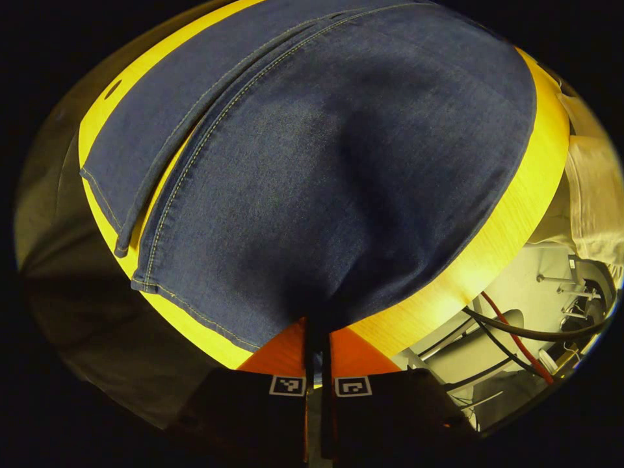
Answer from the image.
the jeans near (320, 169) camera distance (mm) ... 100
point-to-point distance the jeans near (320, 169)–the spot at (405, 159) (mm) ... 43
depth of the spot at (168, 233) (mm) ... 120
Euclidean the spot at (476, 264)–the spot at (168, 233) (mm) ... 207
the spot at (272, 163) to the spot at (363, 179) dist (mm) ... 47
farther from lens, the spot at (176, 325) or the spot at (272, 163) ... spot at (176, 325)
